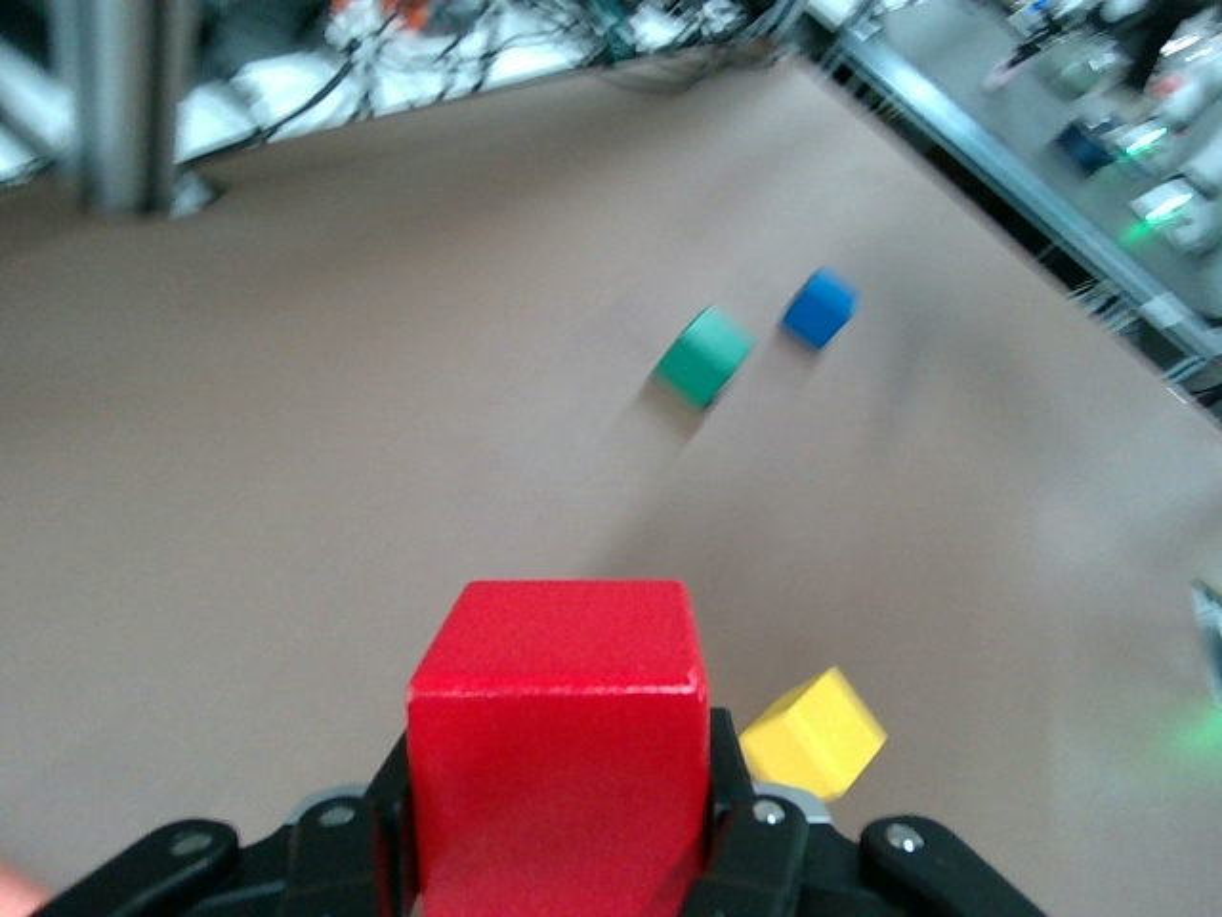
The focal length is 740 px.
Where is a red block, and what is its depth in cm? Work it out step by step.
Location: (558, 696)
Edges: (409, 748), (707, 748)
Span in the image = 707 - 409 = 298 px
True span: about 4.8 cm
Depth = focal length * true span / span in the image = 740 * 4.8 / 298 = 11.9 cm
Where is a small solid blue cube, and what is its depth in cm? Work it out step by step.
Location: (821, 310)
Edges: (796, 337), (845, 281)
Span in the image = sqrt((845 - 796)^2 + (337 - 281)^2) = 74 px
True span: about 7.0 cm
Depth = focal length * true span / span in the image = 740 * 7.0 / 74 = 70.0 cm
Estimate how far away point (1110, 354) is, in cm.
123.6
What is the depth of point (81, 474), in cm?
33.6
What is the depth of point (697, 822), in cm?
12.1
